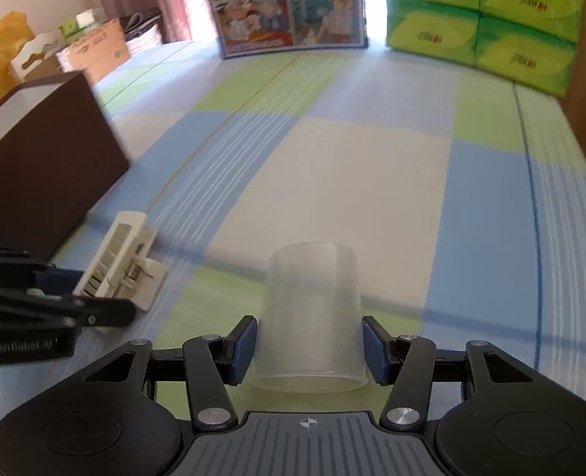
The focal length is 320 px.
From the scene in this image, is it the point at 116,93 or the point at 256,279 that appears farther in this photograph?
the point at 116,93

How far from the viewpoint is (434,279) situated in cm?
17.8

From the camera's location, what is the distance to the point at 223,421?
5.6 cm

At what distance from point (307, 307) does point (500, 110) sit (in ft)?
1.028

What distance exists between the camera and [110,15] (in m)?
1.322

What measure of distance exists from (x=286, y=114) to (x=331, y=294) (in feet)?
0.769

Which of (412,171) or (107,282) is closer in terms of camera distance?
(107,282)

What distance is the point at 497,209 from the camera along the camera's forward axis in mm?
201

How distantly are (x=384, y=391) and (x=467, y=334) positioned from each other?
59 mm

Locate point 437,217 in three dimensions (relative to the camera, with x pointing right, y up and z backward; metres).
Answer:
(0.099, 0.014, -0.204)

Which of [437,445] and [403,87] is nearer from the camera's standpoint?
[437,445]

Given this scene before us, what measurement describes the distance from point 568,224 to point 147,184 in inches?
14.26

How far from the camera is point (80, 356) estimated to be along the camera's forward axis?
17.9cm

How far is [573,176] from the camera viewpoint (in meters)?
0.207

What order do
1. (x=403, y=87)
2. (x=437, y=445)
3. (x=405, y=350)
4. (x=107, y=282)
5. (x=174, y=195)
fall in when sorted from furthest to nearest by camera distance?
(x=403, y=87) > (x=174, y=195) > (x=107, y=282) > (x=405, y=350) > (x=437, y=445)

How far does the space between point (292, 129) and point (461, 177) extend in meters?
0.156

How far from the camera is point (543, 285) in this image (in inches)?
6.28

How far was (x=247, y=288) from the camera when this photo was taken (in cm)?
19.6

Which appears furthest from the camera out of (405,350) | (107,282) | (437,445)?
(107,282)

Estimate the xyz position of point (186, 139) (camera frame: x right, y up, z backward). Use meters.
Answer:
(-0.111, 0.102, -0.310)

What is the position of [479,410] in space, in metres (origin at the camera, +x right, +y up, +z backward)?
(0.039, -0.036, -0.052)

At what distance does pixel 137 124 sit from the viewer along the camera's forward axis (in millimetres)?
360

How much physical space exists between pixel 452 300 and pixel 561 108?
0.334 metres
